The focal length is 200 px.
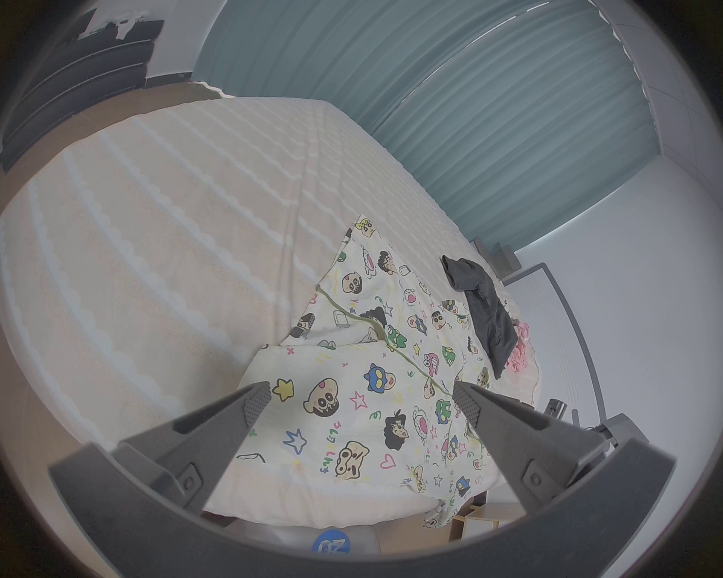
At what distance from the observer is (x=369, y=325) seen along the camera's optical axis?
11.52 inches

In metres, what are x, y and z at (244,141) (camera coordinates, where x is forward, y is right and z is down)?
(0.302, -0.239, -0.302)

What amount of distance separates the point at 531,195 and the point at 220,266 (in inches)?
79.60

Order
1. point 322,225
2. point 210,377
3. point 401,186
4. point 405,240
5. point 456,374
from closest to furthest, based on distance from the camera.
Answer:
point 210,377 < point 322,225 < point 456,374 < point 405,240 < point 401,186

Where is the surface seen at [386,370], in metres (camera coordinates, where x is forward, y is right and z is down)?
(0.275, 0.038, 0.122)

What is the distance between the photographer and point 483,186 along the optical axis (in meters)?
1.27

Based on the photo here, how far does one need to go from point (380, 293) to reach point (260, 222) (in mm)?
225

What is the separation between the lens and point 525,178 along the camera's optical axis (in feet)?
3.65

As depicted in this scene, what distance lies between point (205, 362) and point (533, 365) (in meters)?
1.33

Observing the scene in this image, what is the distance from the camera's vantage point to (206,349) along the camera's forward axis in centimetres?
15.0

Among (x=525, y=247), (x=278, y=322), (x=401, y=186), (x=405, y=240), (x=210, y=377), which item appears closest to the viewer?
(x=210, y=377)

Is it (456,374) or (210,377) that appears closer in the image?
(210,377)

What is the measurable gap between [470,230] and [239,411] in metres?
1.95

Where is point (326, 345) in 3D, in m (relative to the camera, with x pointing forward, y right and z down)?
(0.223, -0.041, 0.066)

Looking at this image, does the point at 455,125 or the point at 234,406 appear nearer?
the point at 234,406

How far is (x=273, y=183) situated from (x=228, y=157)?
101 mm

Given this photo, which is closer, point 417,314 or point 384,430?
point 384,430

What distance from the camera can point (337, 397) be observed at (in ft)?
0.67

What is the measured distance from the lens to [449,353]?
1.350 feet

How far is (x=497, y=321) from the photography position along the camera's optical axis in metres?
0.62

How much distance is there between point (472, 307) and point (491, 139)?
4.173ft

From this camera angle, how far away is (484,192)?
130.5 cm

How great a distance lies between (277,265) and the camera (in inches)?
9.51
